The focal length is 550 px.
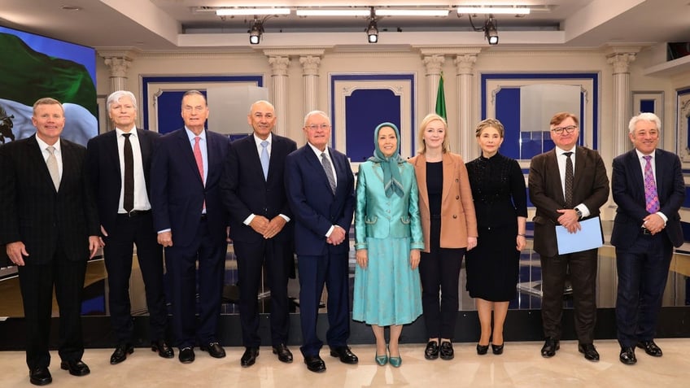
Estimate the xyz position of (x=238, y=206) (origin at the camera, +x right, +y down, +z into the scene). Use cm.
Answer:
(-65, 7, 337)

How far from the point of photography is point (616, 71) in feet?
27.3

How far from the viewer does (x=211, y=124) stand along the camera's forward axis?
5.76 m

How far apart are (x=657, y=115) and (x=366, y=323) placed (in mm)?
7313

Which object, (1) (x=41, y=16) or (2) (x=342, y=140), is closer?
(1) (x=41, y=16)

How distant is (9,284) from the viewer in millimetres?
6141

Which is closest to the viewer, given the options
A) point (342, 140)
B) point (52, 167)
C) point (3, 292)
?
point (52, 167)

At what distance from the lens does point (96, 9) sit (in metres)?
5.96

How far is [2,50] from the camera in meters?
5.73

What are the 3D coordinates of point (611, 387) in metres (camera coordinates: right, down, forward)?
(1.52, 1.11, 3.16)

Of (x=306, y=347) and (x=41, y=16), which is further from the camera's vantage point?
(x=41, y=16)

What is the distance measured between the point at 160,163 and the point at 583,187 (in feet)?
8.72

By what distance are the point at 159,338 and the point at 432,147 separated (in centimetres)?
219

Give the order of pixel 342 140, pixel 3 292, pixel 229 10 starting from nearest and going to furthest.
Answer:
pixel 3 292 < pixel 229 10 < pixel 342 140

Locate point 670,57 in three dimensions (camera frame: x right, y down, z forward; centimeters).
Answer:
(471, -198, 801)

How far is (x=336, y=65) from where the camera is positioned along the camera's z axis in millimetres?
8531

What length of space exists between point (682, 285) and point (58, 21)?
7.18 m

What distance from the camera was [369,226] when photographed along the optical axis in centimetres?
334

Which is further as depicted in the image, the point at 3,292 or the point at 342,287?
the point at 3,292

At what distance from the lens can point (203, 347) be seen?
374 centimetres

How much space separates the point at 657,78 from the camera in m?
8.59

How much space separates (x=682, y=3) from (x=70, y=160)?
6293mm

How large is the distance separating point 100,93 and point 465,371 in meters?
7.18
